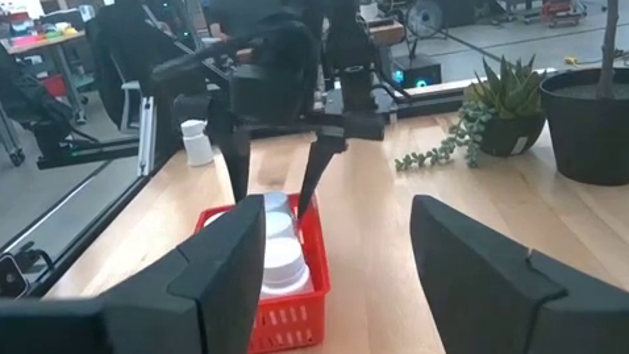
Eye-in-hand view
What's the depth of the point at (76, 274) in this frame? A rough figure will do. About 45 cm
Give me the range from the camera to the point at (242, 345). A rough figure will do. About 9 cm
From where this photo was taken, how far away is the point at (128, 249)? A rough figure will do. About 48 cm
Straight-line distance, the point at (134, 177) to the point at (251, 98)? A rough figure will do. About 48 cm
Guess how far the point at (251, 98) is from the lens. A rough figure will do. About 28 cm
